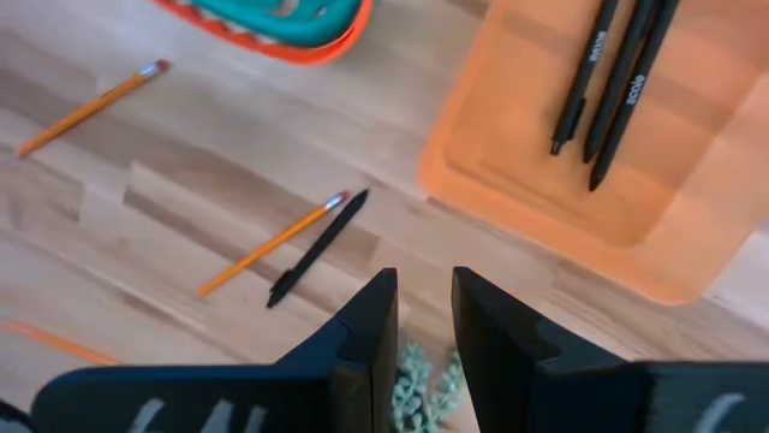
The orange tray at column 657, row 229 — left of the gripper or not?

No.

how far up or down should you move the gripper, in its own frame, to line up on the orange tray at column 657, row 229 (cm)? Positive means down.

+5.3

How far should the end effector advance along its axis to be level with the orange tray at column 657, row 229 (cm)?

17.1

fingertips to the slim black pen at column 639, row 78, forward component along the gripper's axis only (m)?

0.174

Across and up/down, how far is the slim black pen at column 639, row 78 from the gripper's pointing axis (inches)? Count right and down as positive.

(+6.0, -2.0)

